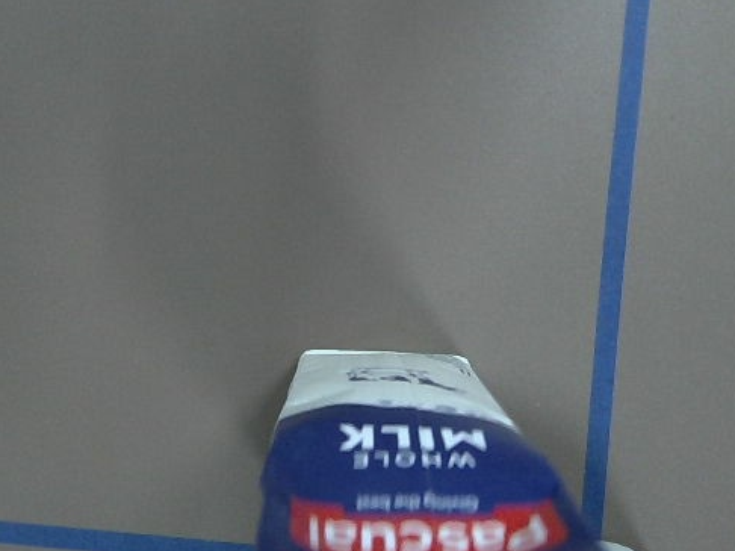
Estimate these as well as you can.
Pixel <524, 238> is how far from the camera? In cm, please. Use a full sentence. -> In this image, the depth of pixel <524, 238> is roughly 31.3 cm.
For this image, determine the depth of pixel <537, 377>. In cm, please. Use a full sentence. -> The distance from the camera to pixel <537, 377> is 31.5 cm.
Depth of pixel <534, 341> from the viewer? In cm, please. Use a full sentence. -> The range from the camera to pixel <534, 341> is 31.5 cm.
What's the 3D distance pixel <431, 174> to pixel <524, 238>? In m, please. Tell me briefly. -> Straight-line distance, pixel <431, 174> to pixel <524, 238>: 0.050 m.
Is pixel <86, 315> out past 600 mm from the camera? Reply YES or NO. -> NO.
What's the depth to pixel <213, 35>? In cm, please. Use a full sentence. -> Pixel <213, 35> has a depth from the camera of 30.5 cm.
